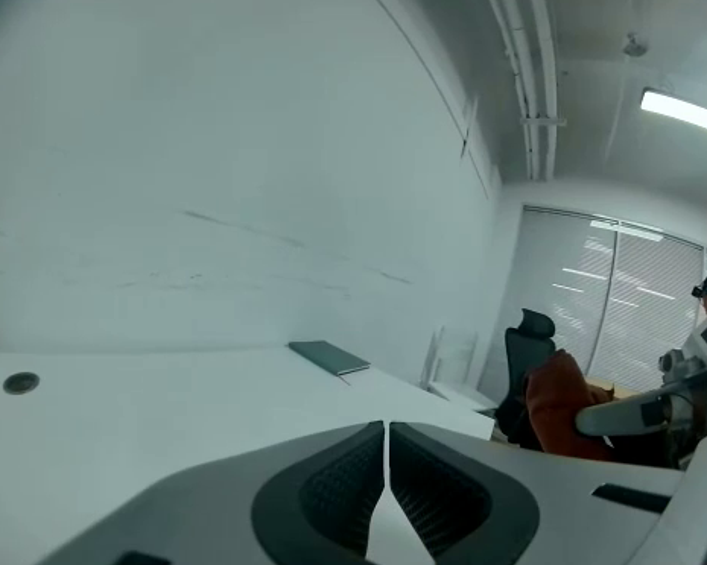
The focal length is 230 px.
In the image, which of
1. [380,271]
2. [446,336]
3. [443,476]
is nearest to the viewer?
[443,476]

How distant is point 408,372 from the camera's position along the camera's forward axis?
1425 mm

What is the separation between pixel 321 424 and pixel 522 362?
1556 millimetres

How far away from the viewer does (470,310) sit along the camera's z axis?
2383 mm

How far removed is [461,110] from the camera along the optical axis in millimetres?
1406

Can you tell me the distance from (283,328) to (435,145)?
1.27 meters

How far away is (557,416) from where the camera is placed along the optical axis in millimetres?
133

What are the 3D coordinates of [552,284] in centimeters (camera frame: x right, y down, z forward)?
(231.2, -4.9, 211.4)

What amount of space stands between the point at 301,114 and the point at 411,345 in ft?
4.24

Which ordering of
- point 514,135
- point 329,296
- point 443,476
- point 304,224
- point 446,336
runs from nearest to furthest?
1. point 443,476
2. point 304,224
3. point 329,296
4. point 446,336
5. point 514,135

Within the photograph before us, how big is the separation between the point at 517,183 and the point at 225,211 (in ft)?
10.80

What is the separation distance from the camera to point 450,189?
1.45m

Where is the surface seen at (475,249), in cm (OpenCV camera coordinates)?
(119.3, -35.5, 209.7)

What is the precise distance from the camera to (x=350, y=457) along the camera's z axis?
6.7cm

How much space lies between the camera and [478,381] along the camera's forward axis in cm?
253.4

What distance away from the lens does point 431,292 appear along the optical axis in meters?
1.47

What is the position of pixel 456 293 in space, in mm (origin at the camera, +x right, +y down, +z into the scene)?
(904, 85, 1886)

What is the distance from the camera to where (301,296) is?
0.74 metres

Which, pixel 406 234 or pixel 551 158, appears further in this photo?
pixel 551 158

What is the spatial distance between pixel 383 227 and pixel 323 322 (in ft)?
1.60

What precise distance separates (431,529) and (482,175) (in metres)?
2.54

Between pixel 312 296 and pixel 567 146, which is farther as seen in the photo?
pixel 567 146
